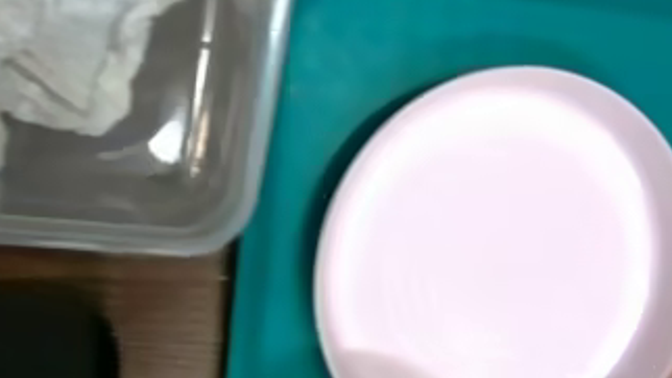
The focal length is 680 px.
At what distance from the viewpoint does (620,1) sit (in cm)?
32.9

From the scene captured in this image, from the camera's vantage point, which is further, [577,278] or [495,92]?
[577,278]

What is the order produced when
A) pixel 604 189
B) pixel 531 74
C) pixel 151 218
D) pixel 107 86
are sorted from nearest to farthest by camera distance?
1. pixel 107 86
2. pixel 151 218
3. pixel 531 74
4. pixel 604 189

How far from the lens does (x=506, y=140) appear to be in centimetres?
32.3

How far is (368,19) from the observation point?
11.91 inches

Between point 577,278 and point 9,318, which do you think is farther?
point 577,278

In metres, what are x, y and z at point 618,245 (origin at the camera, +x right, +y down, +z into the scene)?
(0.136, 0.027, 0.347)

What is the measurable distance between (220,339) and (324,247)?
2.46 inches

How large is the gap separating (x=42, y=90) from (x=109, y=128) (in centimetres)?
3.1

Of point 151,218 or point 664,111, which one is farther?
point 664,111

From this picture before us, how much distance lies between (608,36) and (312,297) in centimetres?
18.8

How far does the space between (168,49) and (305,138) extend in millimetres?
71

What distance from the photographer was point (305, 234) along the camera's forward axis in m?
0.30

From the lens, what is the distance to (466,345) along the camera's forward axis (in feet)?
1.08

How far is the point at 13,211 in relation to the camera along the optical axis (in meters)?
0.27

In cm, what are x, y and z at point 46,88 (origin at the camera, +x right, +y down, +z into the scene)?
(-10.8, -3.7, 24.2)

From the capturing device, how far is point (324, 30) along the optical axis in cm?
29.8

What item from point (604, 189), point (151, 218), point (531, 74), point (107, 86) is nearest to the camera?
point (107, 86)

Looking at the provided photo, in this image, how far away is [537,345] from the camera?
34.0 cm

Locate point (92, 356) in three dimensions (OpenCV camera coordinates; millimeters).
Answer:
(-104, 72, 282)

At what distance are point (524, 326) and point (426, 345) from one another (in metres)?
0.05

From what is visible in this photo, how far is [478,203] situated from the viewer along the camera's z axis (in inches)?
12.72

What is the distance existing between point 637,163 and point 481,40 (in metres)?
0.10
